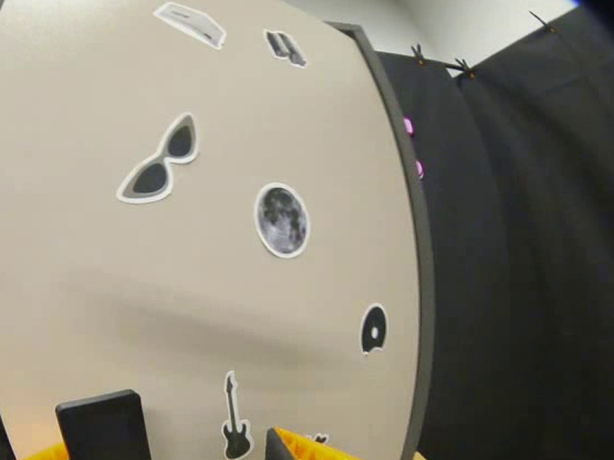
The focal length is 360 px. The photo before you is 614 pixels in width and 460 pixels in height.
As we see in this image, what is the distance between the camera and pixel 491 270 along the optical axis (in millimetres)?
959

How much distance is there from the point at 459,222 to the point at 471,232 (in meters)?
0.05

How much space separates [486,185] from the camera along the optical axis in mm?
996

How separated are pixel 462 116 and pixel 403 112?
221mm

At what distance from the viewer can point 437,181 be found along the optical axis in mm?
975

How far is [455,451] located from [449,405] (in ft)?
0.68

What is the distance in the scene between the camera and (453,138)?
3.301 ft

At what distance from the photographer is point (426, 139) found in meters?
0.99

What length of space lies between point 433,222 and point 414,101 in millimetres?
417

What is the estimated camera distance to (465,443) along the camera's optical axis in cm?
87.8

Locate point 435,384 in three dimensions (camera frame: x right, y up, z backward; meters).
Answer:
(0.393, -0.453, -0.891)

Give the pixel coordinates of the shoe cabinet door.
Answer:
(129, 317)

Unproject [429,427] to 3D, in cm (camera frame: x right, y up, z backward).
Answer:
(41.1, -60.5, -87.1)

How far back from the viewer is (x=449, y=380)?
2.947 feet

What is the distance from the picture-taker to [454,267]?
0.94m
